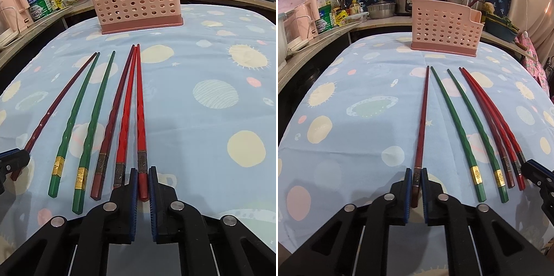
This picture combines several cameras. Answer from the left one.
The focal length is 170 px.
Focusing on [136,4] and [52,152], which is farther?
[136,4]

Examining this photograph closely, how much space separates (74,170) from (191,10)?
1.512ft

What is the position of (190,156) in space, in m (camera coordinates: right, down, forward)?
(0.042, 0.015, 0.130)

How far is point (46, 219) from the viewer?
0.404 feet

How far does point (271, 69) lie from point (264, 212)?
18.9 centimetres

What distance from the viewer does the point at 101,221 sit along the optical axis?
0.063m

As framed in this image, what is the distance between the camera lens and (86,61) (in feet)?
0.855

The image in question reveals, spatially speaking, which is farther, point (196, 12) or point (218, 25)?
point (196, 12)

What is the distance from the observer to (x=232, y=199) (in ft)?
0.335

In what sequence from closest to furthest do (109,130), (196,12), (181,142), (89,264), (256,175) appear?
(89,264) → (256,175) → (181,142) → (109,130) → (196,12)

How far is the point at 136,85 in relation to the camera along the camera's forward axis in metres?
0.192

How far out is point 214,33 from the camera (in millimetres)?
238

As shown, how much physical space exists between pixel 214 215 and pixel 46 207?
141mm

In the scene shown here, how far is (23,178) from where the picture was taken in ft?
0.504

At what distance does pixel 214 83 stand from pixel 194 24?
199mm

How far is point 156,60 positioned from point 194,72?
0.190 feet

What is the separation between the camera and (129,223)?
66 millimetres

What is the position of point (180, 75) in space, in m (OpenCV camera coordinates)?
(0.050, -0.074, 0.187)

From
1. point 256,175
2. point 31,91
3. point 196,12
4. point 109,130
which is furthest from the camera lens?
point 196,12

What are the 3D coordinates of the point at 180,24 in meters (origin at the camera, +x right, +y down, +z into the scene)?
(0.086, -0.230, 0.280)

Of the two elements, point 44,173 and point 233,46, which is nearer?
point 44,173

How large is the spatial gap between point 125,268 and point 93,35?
43.1cm

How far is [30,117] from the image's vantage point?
0.688ft
